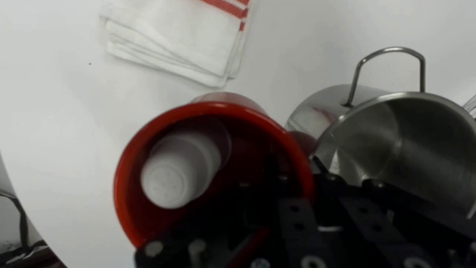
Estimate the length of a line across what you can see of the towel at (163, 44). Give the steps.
Physical size ≈ 15.6 cm
Opposite edges: (107, 44), (244, 44)
Apparent size = 244 - 107 = 137 px
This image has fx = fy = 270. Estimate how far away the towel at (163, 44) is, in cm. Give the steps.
Depth = focal length * physical size / apparent size = 270 * 15.6 / 137 = 30.7 cm
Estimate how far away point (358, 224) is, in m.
0.09
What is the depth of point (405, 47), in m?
0.33
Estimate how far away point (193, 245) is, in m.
0.09
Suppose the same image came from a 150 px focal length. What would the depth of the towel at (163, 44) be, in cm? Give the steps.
Depth = focal length * physical size / apparent size = 150 * 15.6 / 137 = 17.1 cm
